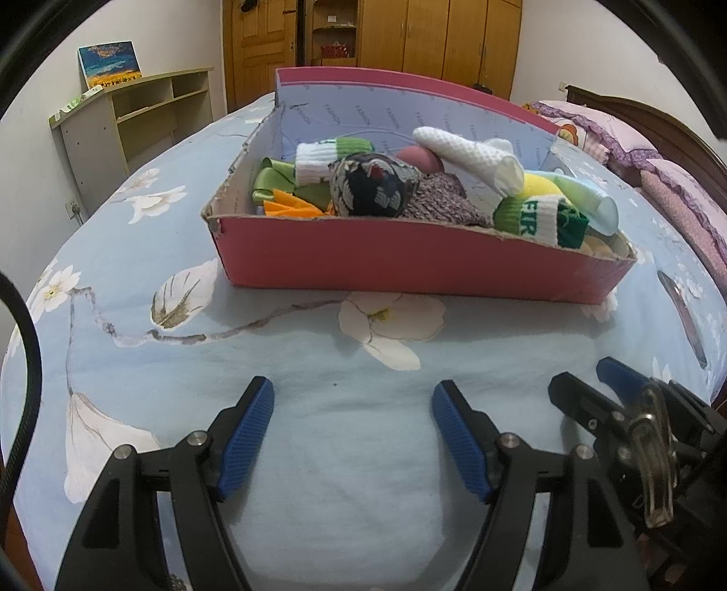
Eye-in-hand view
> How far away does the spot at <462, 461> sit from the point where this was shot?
0.077 m
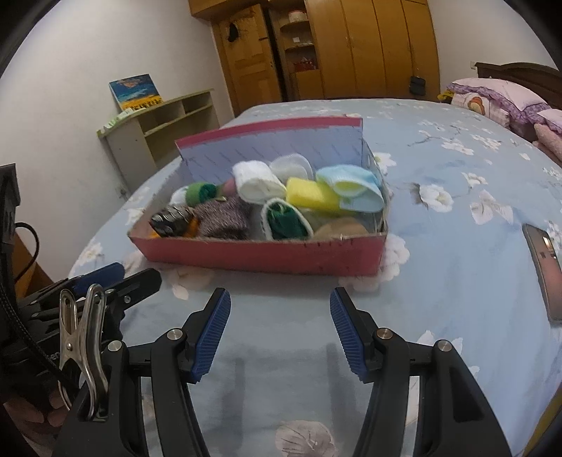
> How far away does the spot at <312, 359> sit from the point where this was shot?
0.136 m
